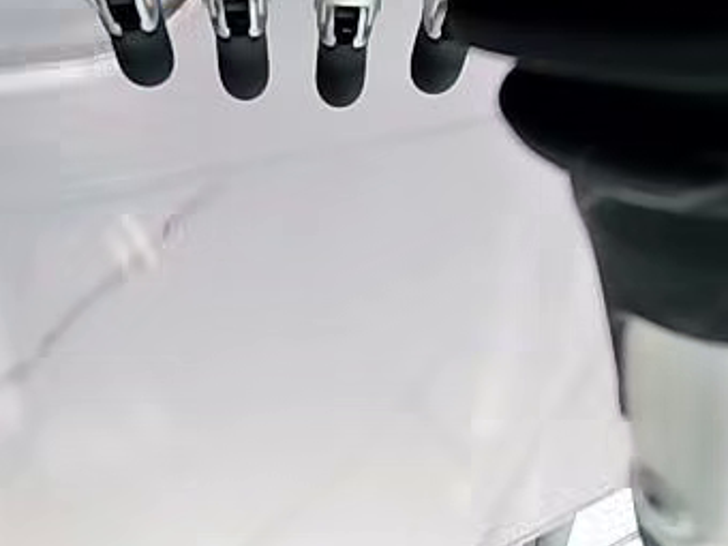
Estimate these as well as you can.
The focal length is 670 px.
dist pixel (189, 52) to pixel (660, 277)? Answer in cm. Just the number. 52.9
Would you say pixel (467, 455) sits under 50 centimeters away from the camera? no
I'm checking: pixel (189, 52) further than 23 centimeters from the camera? yes
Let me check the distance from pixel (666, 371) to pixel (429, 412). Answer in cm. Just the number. 92.2
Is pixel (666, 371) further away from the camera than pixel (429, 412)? no
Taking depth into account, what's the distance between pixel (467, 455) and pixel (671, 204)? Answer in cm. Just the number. 108.2
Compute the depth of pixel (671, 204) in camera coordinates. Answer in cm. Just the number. 6.1
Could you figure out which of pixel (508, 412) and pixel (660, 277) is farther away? pixel (508, 412)
